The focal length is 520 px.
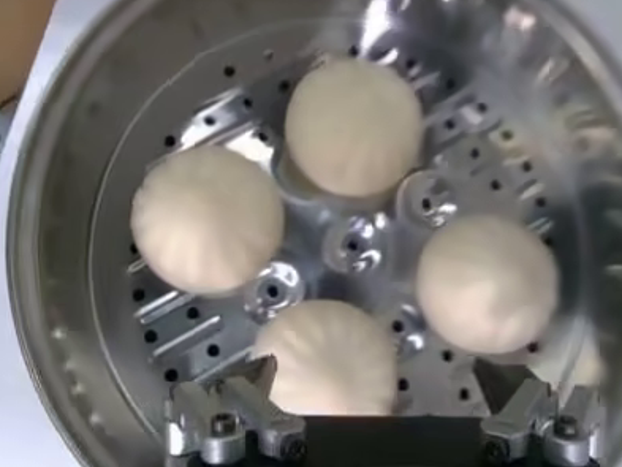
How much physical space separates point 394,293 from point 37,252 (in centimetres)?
17.6

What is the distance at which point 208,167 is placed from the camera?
0.254 metres

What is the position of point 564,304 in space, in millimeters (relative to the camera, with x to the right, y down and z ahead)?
(144, 40, 283)

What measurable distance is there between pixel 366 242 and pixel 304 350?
0.079 meters

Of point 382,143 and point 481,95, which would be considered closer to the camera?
point 382,143

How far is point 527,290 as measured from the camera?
24.7 cm

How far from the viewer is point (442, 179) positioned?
0.303m

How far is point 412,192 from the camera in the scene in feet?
0.986

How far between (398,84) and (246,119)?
91mm

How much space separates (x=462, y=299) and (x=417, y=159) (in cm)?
9.4

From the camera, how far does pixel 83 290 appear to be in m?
0.270

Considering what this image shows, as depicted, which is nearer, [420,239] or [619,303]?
[619,303]

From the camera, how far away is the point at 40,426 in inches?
16.02

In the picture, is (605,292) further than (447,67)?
No

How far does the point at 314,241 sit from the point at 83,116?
5.13 inches

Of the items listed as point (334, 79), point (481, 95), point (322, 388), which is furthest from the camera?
point (481, 95)

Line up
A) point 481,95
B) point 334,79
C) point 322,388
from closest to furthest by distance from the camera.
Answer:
1. point 322,388
2. point 334,79
3. point 481,95

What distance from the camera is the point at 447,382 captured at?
0.923 feet

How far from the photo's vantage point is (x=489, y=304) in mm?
249

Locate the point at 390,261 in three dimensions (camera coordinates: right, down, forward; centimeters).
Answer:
(4.5, 1.6, 29.3)

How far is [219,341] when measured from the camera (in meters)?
0.281

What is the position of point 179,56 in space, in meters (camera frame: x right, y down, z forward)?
(-0.073, -0.099, 0.297)
